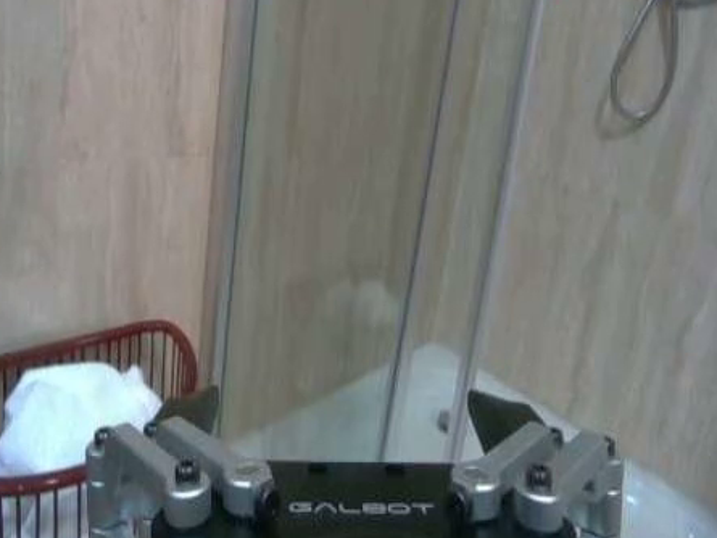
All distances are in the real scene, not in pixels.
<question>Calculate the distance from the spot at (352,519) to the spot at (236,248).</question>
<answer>0.782 meters</answer>
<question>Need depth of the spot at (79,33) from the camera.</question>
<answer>0.679 meters</answer>
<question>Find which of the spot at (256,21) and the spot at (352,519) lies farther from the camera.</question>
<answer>the spot at (256,21)</answer>
